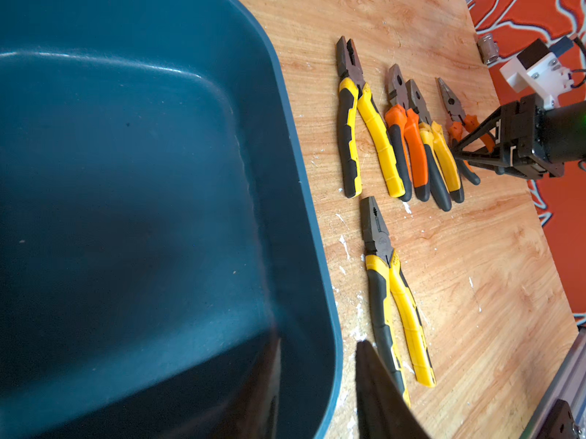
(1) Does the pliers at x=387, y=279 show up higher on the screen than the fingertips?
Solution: Yes
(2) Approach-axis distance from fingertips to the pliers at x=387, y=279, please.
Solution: 11.5 cm
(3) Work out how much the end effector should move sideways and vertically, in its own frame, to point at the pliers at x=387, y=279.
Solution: Right by 6.9 cm / down by 6.5 cm
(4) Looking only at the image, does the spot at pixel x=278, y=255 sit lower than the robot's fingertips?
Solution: No
